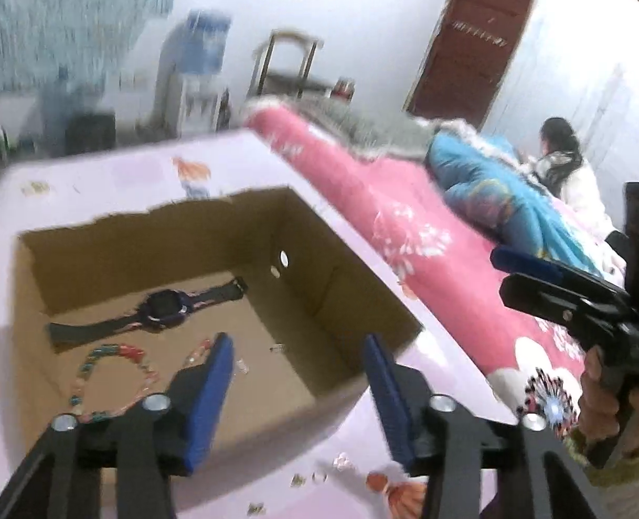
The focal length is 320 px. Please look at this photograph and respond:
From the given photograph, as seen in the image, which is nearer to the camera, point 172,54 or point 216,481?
point 216,481

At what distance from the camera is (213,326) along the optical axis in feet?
1.068

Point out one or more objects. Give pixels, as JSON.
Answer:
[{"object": "multicoloured beaded bracelet", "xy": [114, 372]}]

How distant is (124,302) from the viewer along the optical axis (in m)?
0.302

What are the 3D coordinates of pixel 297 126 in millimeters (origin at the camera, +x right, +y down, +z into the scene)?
(-47, -308, 705)

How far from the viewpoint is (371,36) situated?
6.784 ft

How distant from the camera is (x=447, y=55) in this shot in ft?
7.605

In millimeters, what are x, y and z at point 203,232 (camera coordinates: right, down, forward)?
(-122, -29, 324)

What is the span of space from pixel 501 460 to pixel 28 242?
33.3 centimetres

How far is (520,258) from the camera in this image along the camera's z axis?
0.685 ft

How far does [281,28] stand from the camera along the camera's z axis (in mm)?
1670

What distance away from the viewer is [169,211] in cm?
28.1

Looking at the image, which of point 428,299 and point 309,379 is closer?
point 309,379

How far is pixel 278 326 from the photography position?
1.157ft

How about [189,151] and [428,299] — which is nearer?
[428,299]

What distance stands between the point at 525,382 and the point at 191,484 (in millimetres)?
417

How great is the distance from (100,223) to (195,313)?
0.464ft

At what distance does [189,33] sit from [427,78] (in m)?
2.154
